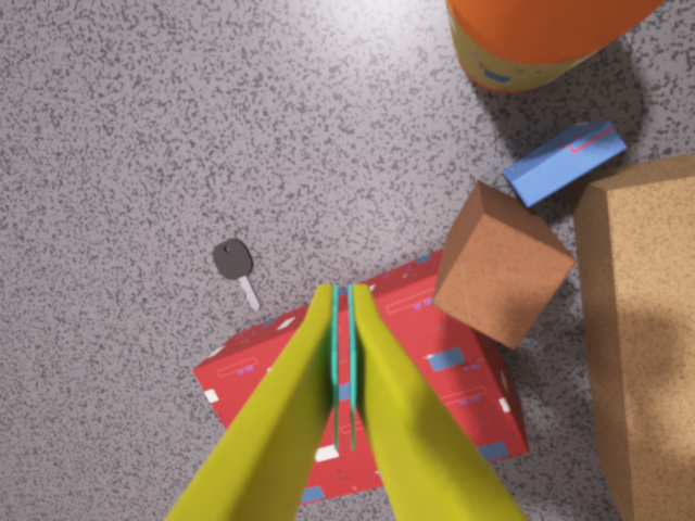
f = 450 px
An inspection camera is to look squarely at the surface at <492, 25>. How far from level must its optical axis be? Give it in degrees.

29°

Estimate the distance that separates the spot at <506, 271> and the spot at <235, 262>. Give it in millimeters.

203 mm

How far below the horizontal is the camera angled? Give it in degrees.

69°

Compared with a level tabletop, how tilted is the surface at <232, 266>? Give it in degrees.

0°

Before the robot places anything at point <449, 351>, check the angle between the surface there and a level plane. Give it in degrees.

0°

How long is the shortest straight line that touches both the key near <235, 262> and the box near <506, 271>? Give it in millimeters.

129 mm

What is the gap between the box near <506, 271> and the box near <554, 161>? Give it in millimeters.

3 mm

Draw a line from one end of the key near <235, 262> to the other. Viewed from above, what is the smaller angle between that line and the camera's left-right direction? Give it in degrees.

65°

